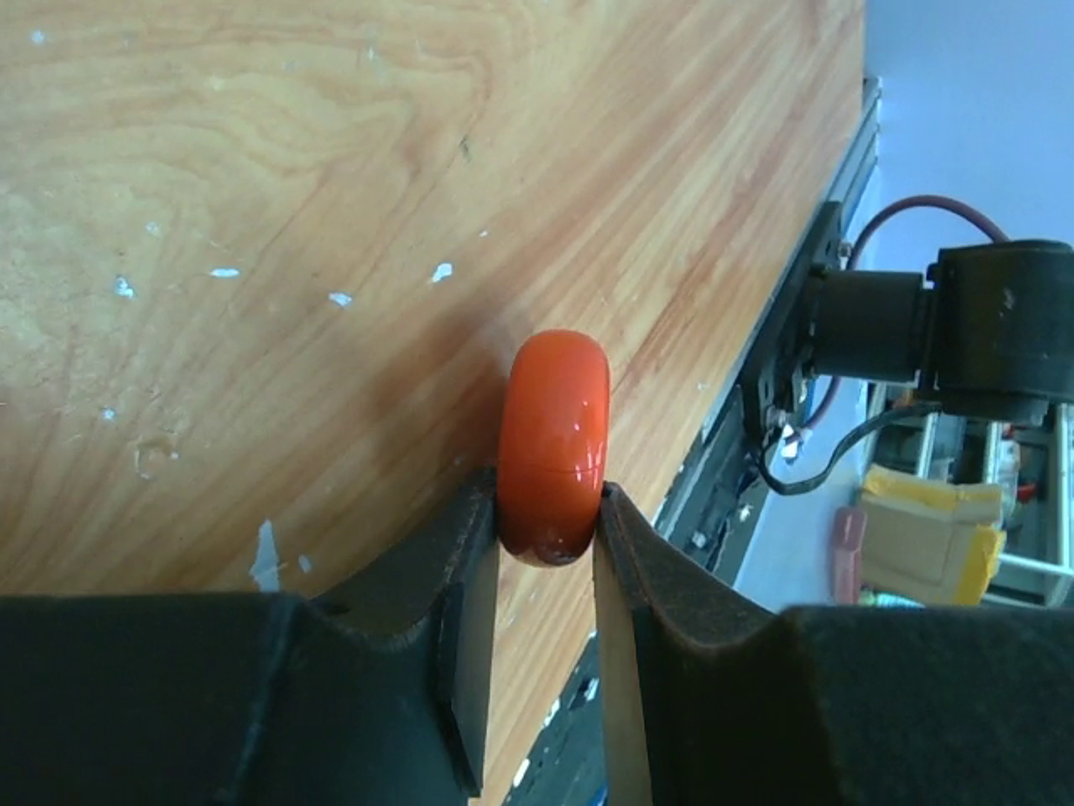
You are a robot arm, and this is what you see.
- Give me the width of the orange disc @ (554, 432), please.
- 1.9 cm.
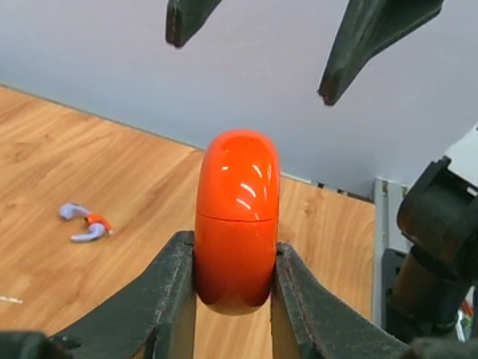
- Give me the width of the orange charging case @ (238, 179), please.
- 1.9 cm.
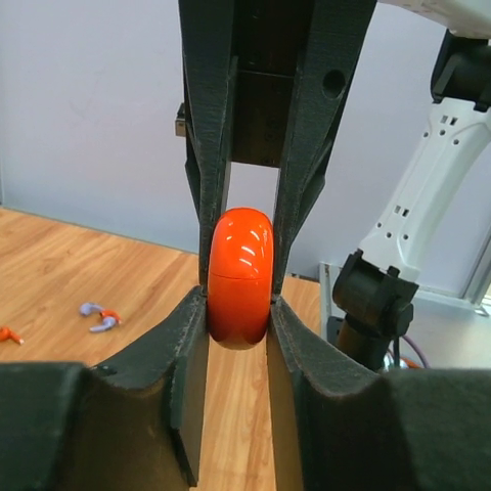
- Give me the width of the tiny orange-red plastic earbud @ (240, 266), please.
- 1.9 cm.
